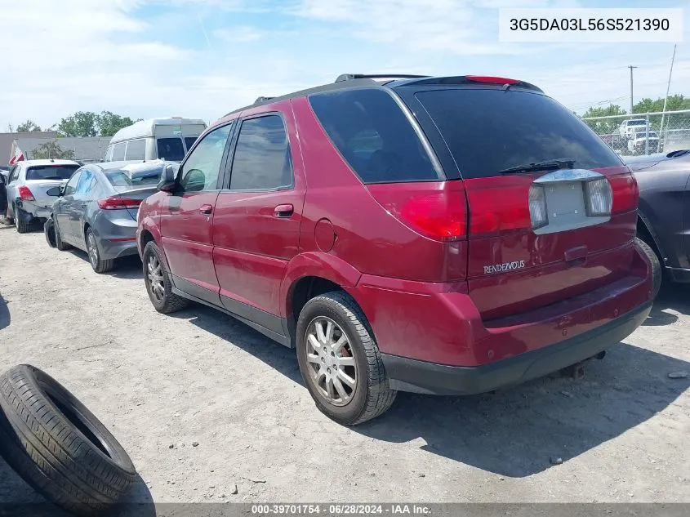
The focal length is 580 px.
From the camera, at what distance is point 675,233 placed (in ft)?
15.8

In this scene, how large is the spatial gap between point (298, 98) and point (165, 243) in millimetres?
2394

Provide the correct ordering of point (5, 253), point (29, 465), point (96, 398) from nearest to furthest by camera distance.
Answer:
point (29, 465), point (96, 398), point (5, 253)

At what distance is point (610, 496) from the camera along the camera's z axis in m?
2.66

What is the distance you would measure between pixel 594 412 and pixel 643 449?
16.5 inches

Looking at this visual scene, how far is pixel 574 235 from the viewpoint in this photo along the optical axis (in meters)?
3.05

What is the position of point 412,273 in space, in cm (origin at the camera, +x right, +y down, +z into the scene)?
(33, 7, 277)

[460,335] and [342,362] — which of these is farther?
[342,362]

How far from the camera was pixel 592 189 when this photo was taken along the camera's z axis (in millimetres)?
3129

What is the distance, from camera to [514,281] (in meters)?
2.83

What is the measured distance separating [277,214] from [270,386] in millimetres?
1259

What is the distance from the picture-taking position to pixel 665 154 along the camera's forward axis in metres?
5.42

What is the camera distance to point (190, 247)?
493 cm

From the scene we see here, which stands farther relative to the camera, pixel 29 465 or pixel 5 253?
pixel 5 253

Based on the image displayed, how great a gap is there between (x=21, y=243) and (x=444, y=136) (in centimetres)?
1187

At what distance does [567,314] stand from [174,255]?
361 centimetres

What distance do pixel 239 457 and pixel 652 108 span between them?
33035mm

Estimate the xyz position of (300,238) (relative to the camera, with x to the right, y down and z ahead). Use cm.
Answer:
(-27, -12, 346)

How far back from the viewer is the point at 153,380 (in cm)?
432

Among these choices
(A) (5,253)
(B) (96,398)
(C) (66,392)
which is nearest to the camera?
(C) (66,392)

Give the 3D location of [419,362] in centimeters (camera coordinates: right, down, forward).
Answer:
(37, 51, 283)

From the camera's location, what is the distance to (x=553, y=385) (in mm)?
3773

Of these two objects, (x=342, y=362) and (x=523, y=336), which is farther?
(x=342, y=362)
